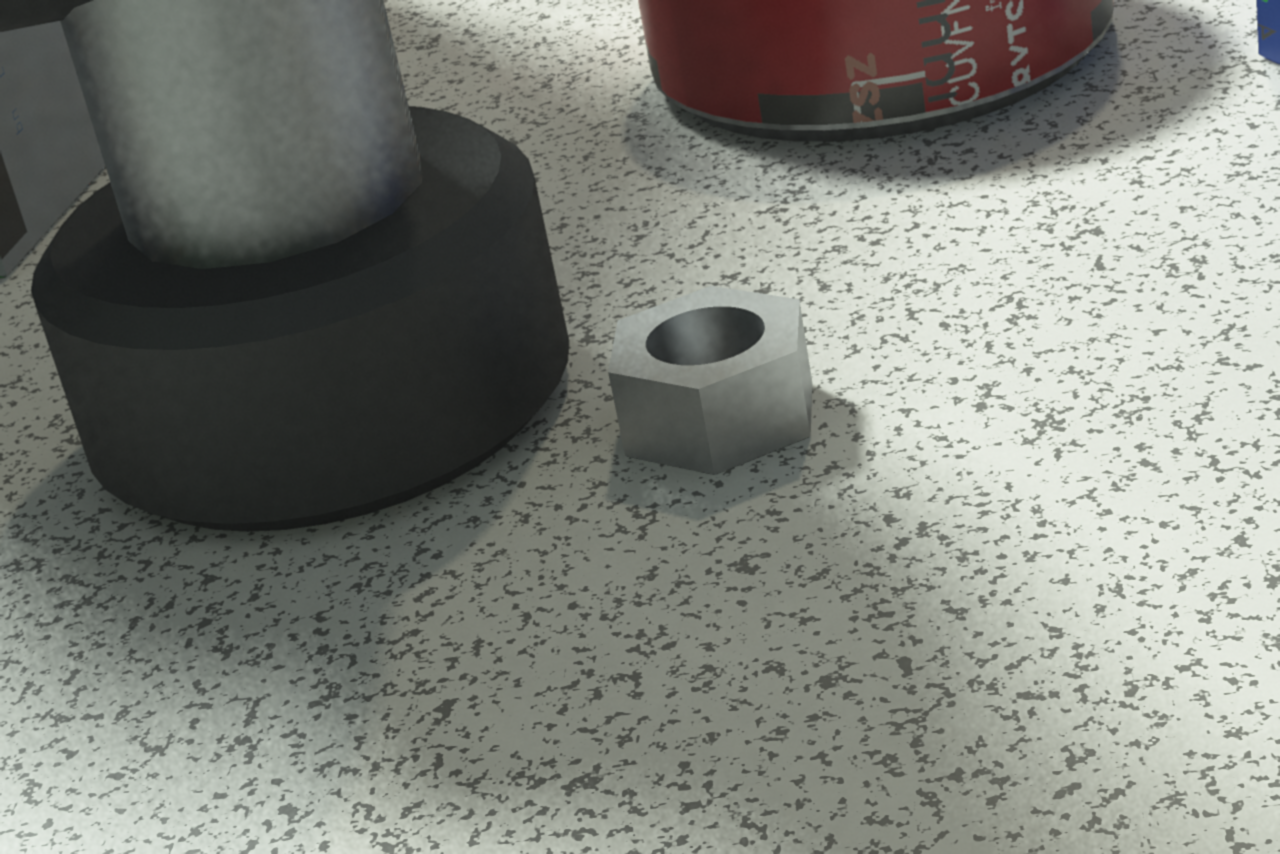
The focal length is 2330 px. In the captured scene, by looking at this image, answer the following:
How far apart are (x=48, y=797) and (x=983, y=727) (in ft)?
0.360

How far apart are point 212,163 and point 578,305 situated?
0.076m

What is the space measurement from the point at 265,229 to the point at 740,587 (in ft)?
0.262

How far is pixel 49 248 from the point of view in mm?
330

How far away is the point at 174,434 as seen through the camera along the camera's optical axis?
12.23 inches

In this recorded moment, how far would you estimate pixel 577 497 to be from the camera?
314 millimetres

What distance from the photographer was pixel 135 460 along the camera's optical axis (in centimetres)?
31.7

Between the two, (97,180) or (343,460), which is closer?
(343,460)

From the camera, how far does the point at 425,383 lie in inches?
12.23

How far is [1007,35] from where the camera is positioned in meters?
0.390

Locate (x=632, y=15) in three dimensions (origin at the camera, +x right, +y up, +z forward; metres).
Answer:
(-0.002, 0.083, 0.473)

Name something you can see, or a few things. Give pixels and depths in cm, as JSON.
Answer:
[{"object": "nut", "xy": [717, 396], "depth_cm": 30.7}]

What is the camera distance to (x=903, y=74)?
389mm

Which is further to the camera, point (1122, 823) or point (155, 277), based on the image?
point (155, 277)

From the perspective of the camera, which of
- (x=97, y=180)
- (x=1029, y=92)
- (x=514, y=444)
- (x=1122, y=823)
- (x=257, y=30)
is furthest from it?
(x=97, y=180)

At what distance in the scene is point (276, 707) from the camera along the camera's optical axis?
0.930 feet

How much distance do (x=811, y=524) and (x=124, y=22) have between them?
0.108 metres

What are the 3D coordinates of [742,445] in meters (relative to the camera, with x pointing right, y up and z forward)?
(0.014, -0.002, 0.312)
